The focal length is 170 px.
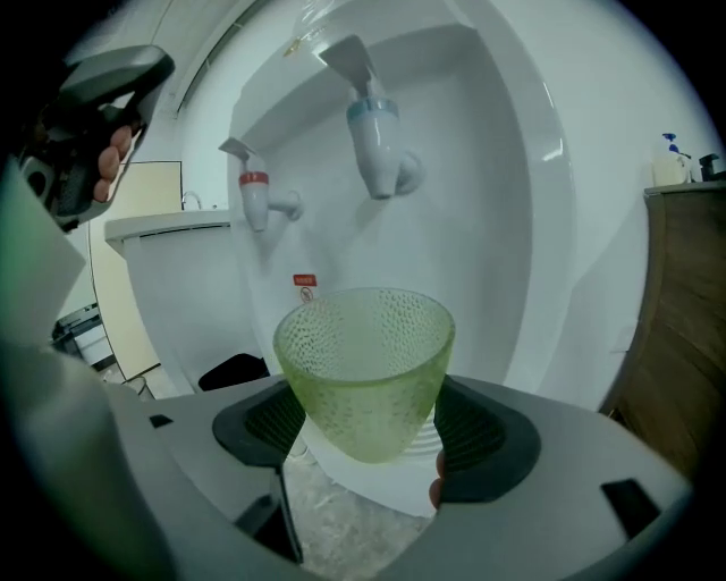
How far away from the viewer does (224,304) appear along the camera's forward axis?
57.4 centimetres

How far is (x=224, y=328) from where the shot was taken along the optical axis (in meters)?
0.570

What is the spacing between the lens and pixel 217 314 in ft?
1.812

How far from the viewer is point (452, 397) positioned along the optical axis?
6.6cm

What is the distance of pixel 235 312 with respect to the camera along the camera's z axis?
608 millimetres

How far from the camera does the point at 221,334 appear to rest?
1.838 ft

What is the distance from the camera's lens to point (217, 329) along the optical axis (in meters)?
0.548

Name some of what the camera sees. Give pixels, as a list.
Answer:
- blue-collared tap [376,134]

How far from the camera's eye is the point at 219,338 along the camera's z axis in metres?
0.550
